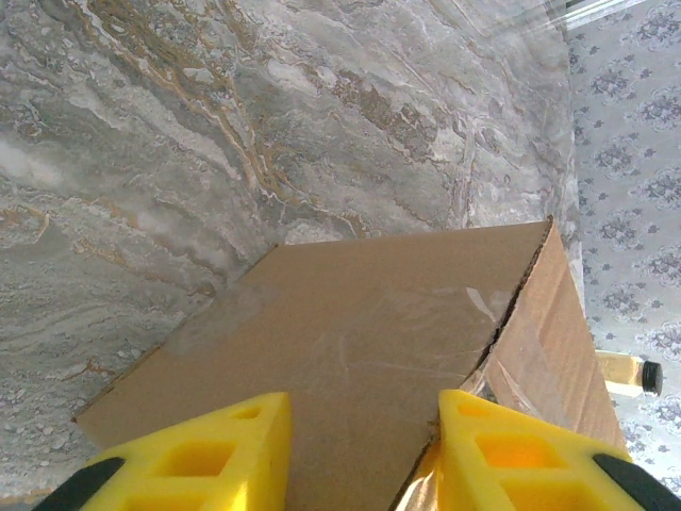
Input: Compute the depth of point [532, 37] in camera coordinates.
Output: approximately 20.5 inches
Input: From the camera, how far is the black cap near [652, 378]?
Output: approximately 19.8 inches
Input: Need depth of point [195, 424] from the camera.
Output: approximately 2.9 inches
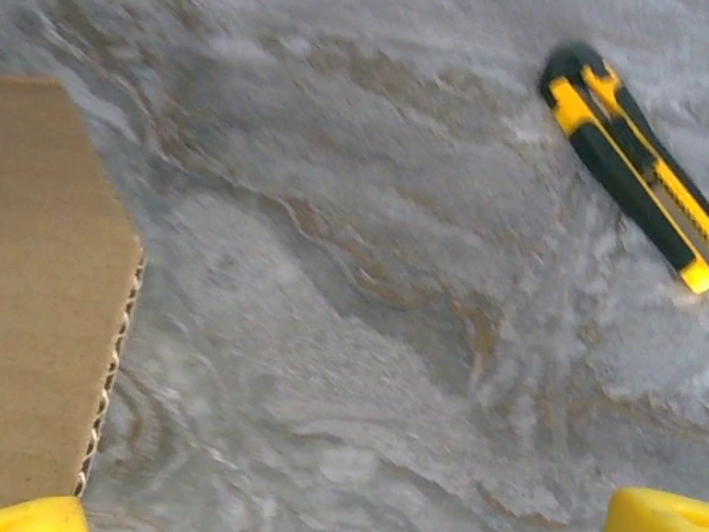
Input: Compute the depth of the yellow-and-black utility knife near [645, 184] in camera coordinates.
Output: approximately 12.1 inches
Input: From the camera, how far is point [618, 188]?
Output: approximately 12.2 inches
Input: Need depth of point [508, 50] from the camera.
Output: approximately 13.9 inches
